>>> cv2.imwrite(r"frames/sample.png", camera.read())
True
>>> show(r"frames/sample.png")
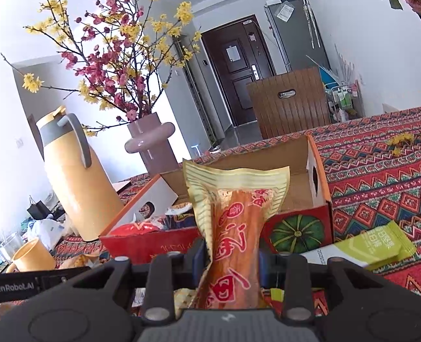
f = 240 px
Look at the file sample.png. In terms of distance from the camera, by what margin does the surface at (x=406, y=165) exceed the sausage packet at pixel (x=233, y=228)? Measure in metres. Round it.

Around 0.2 m

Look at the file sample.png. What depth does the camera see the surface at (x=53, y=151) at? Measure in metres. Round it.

Around 0.5 m

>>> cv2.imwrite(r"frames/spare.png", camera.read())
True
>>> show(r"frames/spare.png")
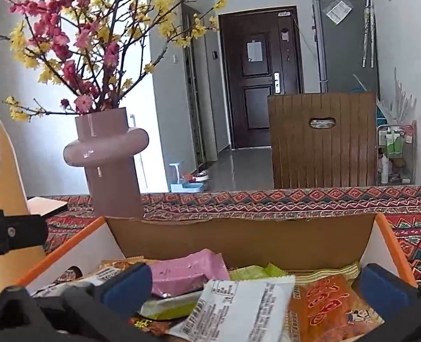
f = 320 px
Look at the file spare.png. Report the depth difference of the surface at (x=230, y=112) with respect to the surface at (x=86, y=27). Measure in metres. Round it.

Around 4.4 m

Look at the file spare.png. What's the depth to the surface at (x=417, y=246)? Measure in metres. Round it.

Around 0.3 m

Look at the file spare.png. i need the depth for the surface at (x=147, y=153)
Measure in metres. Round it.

Around 3.0 m

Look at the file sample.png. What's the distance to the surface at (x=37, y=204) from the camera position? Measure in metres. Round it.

Around 2.0 m

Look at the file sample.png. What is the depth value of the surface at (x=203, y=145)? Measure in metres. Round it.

Around 3.6 m

